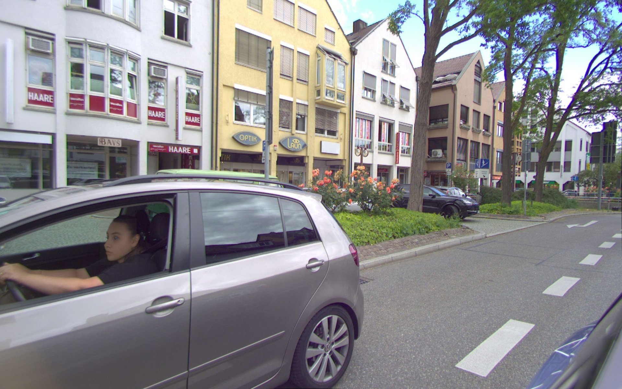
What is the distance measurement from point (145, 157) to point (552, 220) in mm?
19941

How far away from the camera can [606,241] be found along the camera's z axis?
9127 mm

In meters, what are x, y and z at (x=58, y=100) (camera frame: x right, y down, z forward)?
(-10.27, -3.58, 13.29)

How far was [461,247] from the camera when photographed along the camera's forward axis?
27.1ft

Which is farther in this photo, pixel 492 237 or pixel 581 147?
pixel 581 147

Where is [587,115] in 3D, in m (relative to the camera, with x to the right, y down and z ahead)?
(21.28, -5.46, 24.39)

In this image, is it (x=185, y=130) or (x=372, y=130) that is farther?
(x=372, y=130)

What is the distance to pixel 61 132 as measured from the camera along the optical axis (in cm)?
1338

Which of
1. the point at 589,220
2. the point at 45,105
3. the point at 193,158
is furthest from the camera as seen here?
the point at 193,158

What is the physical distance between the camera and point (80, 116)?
13564mm

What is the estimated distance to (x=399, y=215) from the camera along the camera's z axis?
940cm

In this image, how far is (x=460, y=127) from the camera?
3292 cm

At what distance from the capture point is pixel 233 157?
21410 millimetres

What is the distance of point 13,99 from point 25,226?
50.4 feet

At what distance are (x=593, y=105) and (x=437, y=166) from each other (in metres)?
13.8

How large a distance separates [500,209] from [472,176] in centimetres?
1289

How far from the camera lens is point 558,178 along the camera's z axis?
54565mm

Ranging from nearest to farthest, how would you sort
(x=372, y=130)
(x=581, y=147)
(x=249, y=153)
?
(x=249, y=153) → (x=372, y=130) → (x=581, y=147)

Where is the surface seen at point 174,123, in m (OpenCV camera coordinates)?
(-6.80, -3.35, 16.50)

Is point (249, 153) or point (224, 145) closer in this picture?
point (224, 145)

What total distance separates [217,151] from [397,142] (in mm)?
17952

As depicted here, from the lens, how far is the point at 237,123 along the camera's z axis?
62.2 ft

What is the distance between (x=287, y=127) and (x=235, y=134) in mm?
4066
